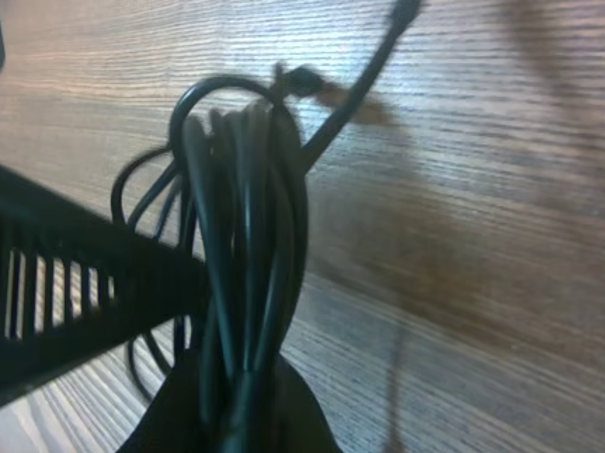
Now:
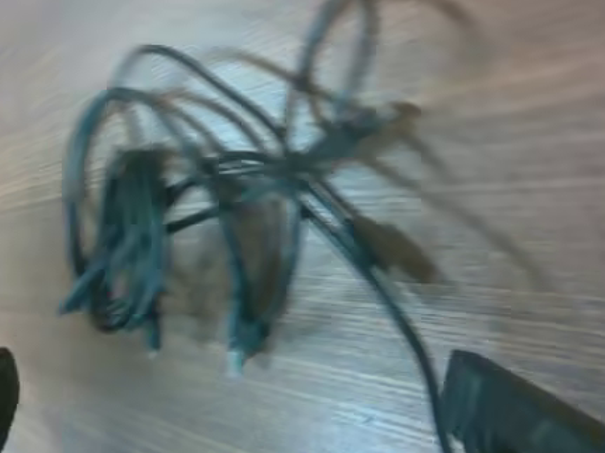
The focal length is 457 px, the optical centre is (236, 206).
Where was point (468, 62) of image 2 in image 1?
out of view
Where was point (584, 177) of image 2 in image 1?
out of view
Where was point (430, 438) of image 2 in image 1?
out of view
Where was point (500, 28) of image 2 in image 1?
out of view
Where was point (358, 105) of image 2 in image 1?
out of view
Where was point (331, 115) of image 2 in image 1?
out of view
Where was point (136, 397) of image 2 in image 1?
hidden
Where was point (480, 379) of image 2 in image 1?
on the gripper
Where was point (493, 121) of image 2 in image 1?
out of view
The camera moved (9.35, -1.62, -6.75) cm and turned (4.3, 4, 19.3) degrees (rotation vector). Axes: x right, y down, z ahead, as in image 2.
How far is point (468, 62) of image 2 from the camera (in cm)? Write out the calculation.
In image 1: out of view, so can't triangulate
Depth ≈ 13.1 cm
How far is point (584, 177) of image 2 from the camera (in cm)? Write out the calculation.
In image 1: out of view, so can't triangulate
Depth ≈ 11.5 cm
